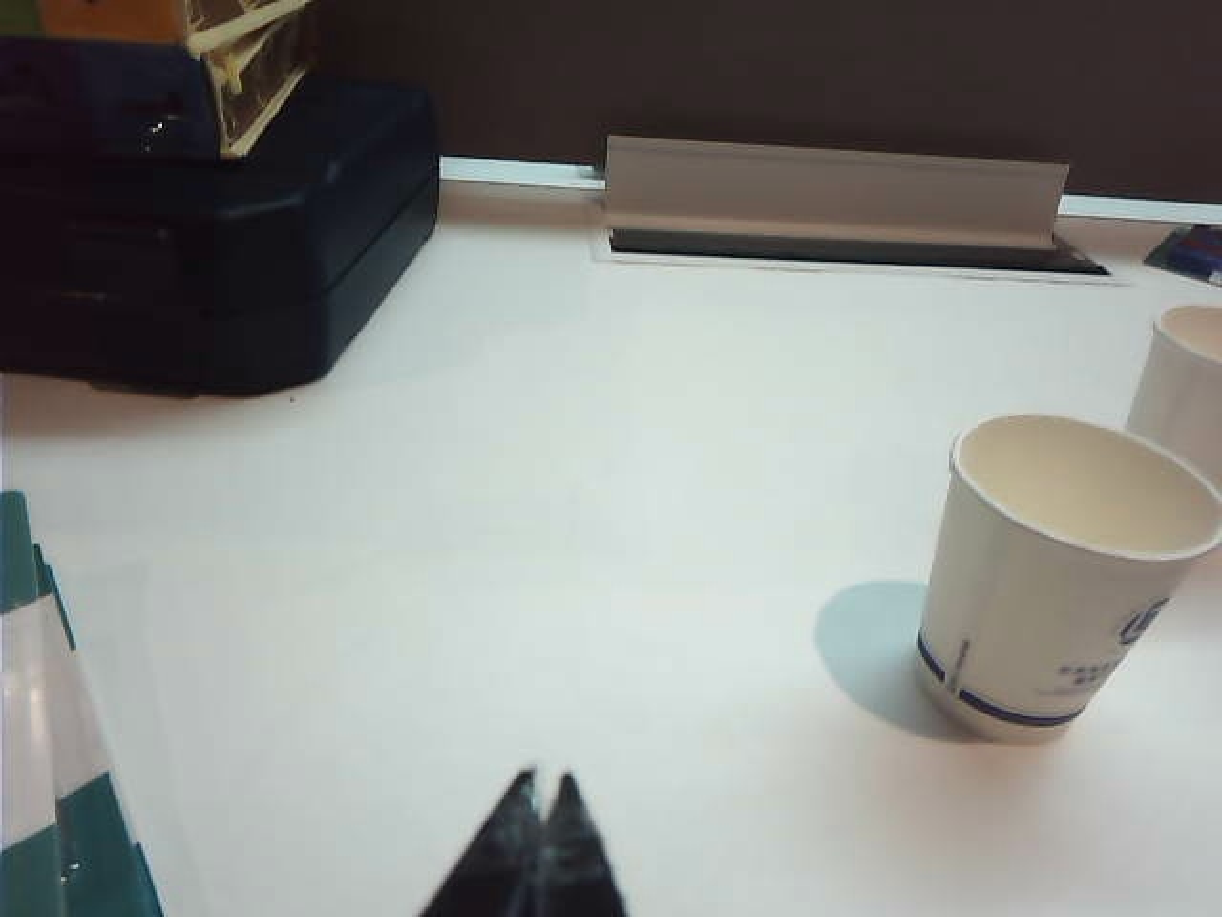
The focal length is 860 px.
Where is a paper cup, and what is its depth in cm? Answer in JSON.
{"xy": [1024, 572], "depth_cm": 23.7}
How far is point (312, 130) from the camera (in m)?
0.46
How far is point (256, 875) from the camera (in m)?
0.22
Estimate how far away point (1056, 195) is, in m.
0.70
